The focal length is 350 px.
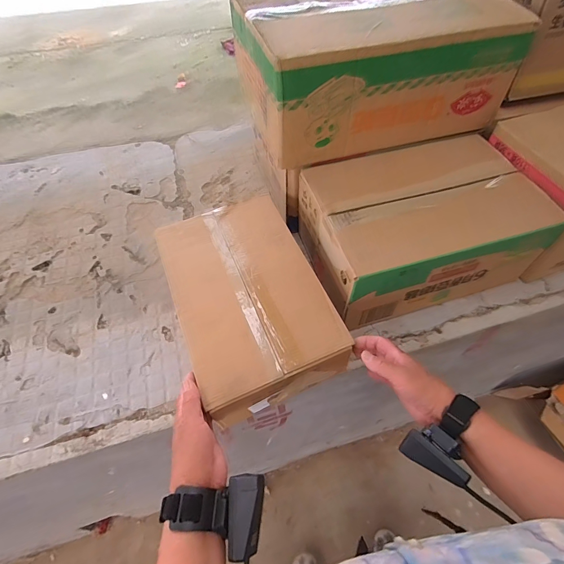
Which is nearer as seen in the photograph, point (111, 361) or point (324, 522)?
point (111, 361)

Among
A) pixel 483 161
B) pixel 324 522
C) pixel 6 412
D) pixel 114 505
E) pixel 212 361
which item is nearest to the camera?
pixel 212 361

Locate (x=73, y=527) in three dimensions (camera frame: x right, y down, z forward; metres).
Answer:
(-0.601, 0.706, 1.034)

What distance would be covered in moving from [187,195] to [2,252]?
0.396m

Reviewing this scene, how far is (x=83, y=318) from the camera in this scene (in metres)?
0.644

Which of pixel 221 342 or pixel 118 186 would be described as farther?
pixel 118 186

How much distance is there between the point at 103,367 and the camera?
23.20 inches

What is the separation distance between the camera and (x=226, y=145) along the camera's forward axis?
93.5 centimetres

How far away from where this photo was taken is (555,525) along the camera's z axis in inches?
9.26

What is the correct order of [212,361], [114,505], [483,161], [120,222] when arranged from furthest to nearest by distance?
[114,505] > [120,222] > [483,161] > [212,361]

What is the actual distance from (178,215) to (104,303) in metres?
0.249

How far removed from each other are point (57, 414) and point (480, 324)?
0.716 metres

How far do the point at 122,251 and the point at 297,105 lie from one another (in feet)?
1.518

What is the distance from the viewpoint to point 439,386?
409 millimetres

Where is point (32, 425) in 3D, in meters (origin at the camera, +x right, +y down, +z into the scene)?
(-0.379, 0.218, 0.543)

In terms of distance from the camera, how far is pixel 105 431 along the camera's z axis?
53.8 centimetres

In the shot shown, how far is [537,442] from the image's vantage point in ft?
4.033

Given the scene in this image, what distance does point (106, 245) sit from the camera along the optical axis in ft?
2.428

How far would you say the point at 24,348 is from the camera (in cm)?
61.1

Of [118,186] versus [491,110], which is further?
[118,186]

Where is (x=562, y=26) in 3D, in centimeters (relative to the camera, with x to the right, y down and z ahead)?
(48.9, -44.6, 58.2)

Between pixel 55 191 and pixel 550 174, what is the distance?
1021mm

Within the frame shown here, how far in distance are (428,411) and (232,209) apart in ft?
1.461
